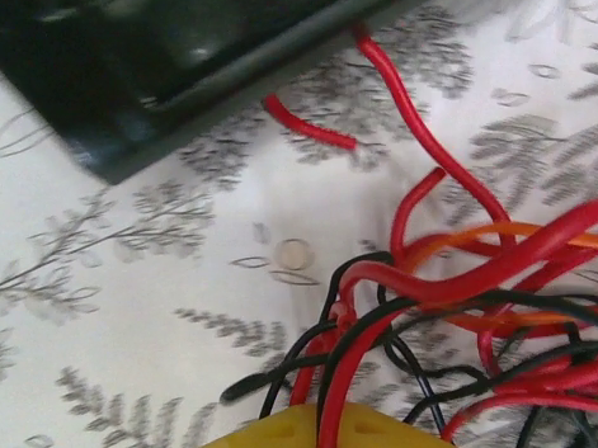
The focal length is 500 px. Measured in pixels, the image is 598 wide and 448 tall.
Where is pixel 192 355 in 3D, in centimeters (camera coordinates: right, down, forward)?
(-2.3, 2.9, 10.7)

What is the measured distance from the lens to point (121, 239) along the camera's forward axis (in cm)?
11.2

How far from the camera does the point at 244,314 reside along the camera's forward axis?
0.108 meters

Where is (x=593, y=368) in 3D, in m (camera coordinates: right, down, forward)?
(0.055, 0.027, 0.089)

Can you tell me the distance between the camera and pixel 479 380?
10.3 centimetres

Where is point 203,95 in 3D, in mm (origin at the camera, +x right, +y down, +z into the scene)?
(-15, -21, 82)

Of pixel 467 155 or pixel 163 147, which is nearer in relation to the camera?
pixel 163 147

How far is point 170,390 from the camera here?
106mm

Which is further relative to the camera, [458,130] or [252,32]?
[458,130]

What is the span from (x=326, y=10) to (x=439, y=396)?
3.08 inches

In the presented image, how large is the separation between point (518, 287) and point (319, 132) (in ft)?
0.178

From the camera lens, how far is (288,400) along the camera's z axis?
0.342 ft

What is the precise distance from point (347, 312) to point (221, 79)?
0.159 ft

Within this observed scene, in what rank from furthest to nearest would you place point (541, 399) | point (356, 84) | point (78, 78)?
point (356, 84)
point (541, 399)
point (78, 78)

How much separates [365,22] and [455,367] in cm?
7.2

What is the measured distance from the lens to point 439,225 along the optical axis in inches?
4.31

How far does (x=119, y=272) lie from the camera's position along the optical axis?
110 millimetres

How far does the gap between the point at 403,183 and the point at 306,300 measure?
34mm

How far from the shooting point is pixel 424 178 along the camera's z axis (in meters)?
0.110

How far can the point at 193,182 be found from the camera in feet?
0.371

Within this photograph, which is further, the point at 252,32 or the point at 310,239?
the point at 310,239

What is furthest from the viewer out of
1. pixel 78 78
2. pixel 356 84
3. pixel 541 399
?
pixel 356 84

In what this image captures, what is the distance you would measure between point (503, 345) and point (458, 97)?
0.187ft
